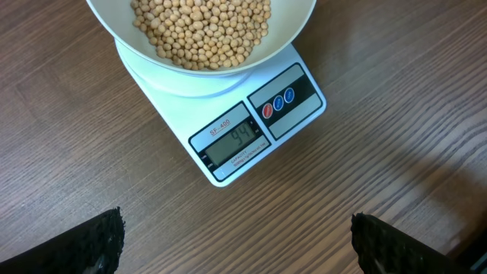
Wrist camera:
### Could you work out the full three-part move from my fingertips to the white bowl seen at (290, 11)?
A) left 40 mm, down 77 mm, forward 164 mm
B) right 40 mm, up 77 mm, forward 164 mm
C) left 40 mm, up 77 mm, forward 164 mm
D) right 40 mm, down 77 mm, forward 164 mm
B) right 40 mm, up 77 mm, forward 164 mm

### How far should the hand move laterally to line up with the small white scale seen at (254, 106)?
Right 11 mm

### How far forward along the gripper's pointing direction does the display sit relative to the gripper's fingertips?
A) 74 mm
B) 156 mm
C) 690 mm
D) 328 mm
B) 156 mm

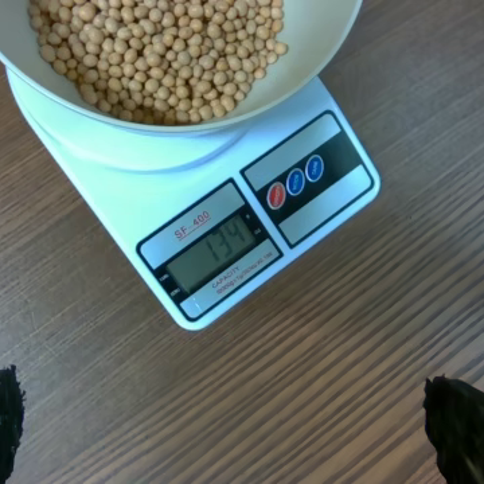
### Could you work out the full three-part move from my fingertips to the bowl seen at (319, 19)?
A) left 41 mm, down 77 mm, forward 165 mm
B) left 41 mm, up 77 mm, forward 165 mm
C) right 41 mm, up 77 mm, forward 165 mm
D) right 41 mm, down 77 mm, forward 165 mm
C) right 41 mm, up 77 mm, forward 165 mm

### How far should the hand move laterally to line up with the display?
Left 4 mm

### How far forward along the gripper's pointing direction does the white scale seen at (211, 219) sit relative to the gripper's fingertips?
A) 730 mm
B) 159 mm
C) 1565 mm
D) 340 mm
B) 159 mm

